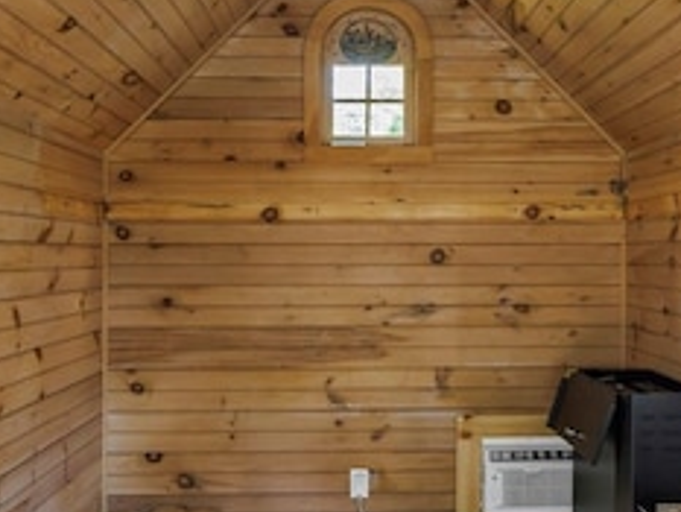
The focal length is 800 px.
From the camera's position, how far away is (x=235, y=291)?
4381mm

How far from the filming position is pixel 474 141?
4328 mm

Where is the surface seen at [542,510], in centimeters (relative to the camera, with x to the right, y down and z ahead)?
(106, 133, 402)

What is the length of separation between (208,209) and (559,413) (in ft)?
6.92

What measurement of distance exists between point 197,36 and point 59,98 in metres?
0.84

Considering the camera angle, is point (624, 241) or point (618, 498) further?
point (624, 241)

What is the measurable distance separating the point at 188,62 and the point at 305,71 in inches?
23.6

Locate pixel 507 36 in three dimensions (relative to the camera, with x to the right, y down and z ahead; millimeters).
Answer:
(907, -1160, 4293)

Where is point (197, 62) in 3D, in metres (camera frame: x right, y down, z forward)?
(-0.73, -1.00, 4.32)

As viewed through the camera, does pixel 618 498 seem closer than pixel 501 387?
Yes

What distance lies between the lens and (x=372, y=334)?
434 centimetres

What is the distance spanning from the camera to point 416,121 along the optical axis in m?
4.33

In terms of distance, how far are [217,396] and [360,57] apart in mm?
1984

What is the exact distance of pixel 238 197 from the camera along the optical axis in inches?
171

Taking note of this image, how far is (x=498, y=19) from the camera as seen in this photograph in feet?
13.8

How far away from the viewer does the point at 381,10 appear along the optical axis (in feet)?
14.2

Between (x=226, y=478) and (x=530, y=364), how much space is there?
1771mm

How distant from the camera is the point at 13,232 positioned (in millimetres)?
3292

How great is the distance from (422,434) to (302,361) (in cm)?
77

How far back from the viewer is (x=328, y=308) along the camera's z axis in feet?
14.3
